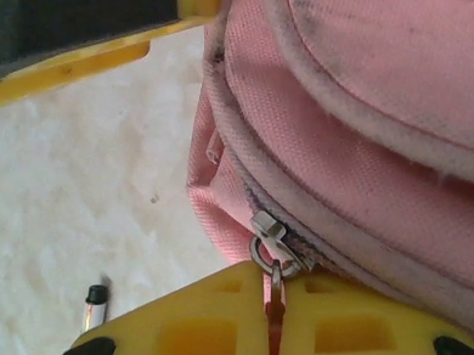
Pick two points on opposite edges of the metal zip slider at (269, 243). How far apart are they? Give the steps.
True size ≈ 1.2 cm
Edges: (251, 225), (298, 272)
Apparent size = sqrt((298 - 251)^2 + (272 - 225)^2) = 66 px
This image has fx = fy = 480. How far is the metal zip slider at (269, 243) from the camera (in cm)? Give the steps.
Distance = focal length * true size / apparent size = 480 * 1.2 / 66 = 8.7 cm
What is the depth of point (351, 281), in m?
0.081
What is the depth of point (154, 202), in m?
0.246
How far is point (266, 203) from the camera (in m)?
0.088
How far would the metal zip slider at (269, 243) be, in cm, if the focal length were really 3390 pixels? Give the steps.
Distance = focal length * true size / apparent size = 3390 * 1.2 / 66 = 61.6 cm
